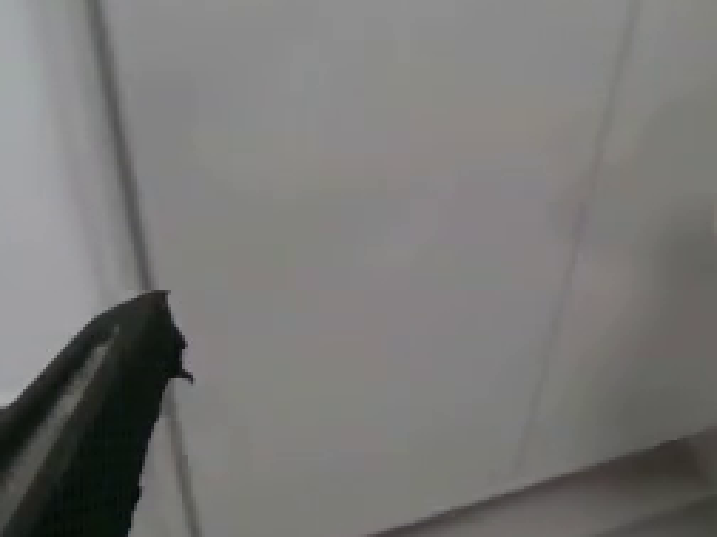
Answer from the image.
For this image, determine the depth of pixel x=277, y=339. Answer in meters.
Approximately 0.386 meters
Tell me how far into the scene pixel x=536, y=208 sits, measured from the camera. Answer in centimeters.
Approximately 39.7 centimeters
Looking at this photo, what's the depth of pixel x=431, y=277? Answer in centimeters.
Approximately 39.9 centimeters
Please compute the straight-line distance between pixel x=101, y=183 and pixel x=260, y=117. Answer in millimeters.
Approximately 55 millimeters
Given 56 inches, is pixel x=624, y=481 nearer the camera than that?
Yes
